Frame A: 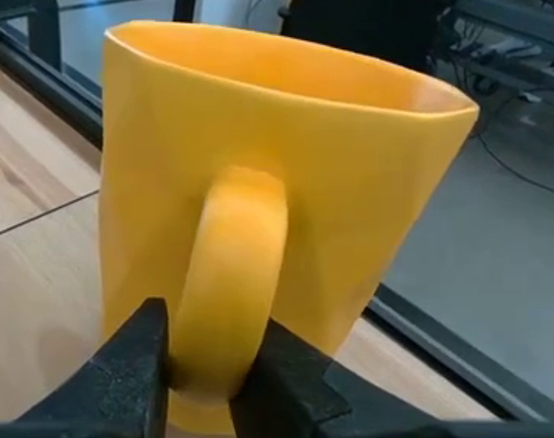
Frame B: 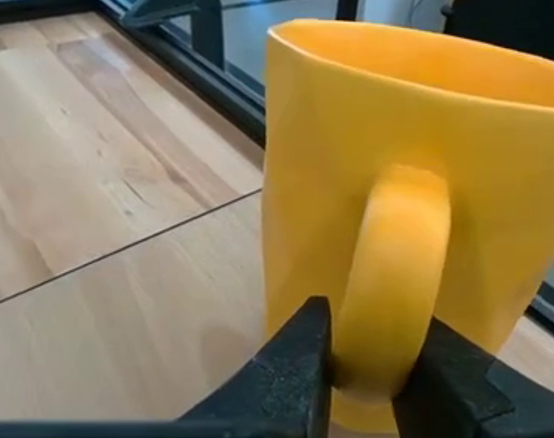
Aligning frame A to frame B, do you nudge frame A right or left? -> right
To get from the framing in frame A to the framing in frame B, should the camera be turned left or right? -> left
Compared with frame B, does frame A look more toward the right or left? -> right
